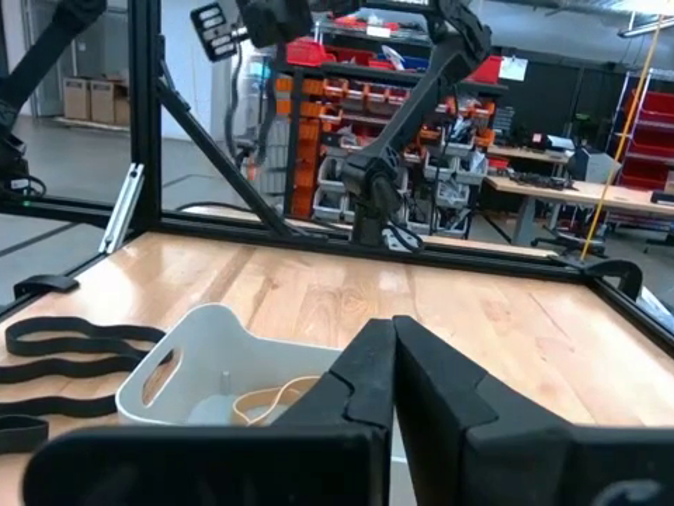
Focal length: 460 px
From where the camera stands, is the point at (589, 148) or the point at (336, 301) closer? the point at (336, 301)
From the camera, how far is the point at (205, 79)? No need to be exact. 4.6 metres
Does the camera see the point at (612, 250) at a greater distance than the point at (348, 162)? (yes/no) yes
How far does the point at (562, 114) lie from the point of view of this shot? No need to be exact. 3.6 metres
